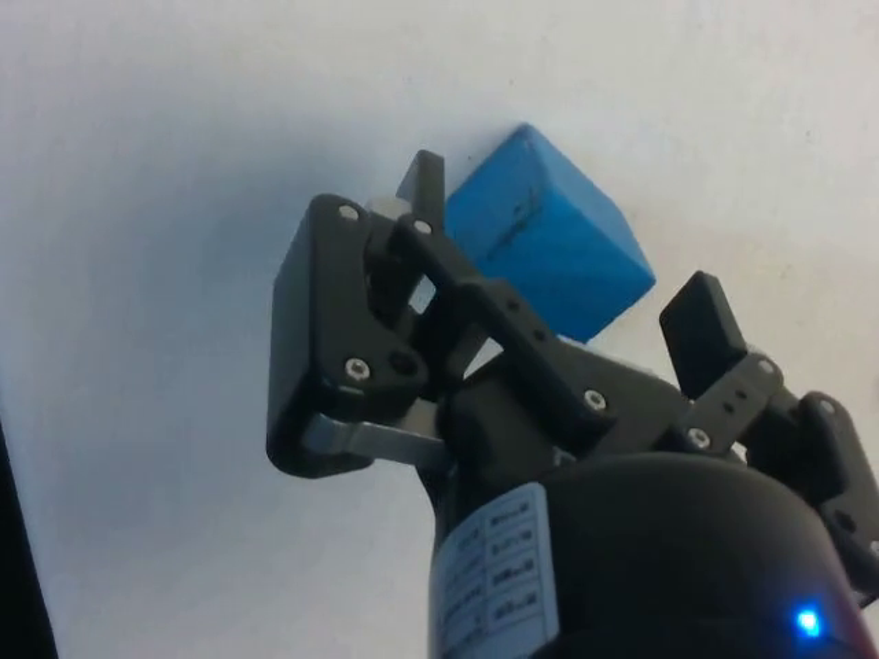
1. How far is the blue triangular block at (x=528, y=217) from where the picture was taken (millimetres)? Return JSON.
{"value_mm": 243}
